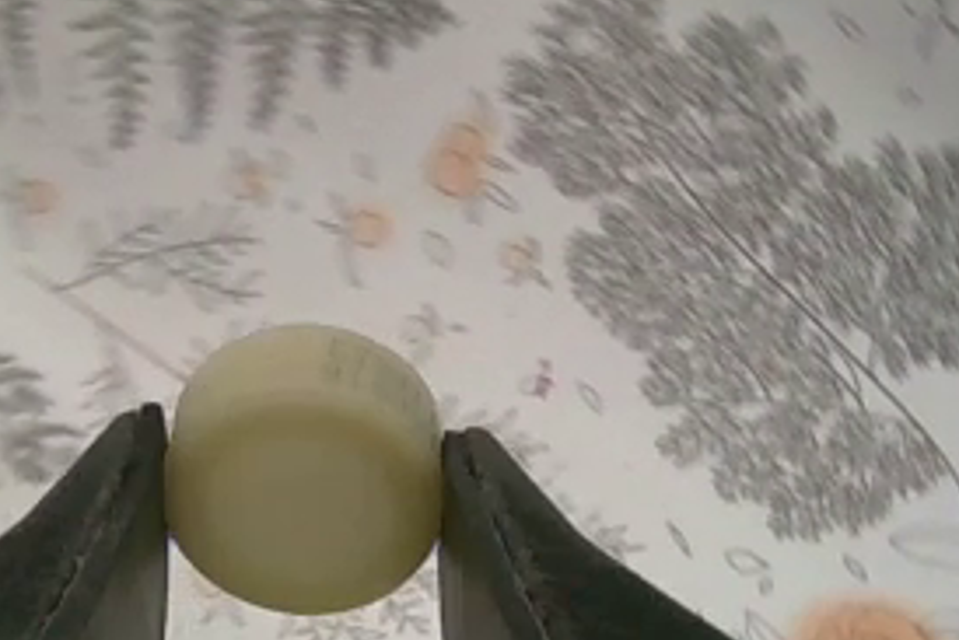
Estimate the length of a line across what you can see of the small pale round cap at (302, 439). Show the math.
Real size ≈ 3.0 cm
Endpoints: (302, 326), (302, 613)
Size in the image = 613 − 326 = 287 px
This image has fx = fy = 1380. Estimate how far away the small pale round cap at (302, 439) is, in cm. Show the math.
Distance from the camera = focal length × real size ÷ size in the image = 1380 × 3.0 ÷ 287 = 14.4 cm
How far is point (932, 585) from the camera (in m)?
0.289
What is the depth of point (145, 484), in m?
0.124
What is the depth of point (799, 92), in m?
0.293
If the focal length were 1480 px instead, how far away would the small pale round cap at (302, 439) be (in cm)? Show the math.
Distance from the camera = focal length × real size ÷ size in the image = 1480 × 3.0 ÷ 287 = 15.5 cm
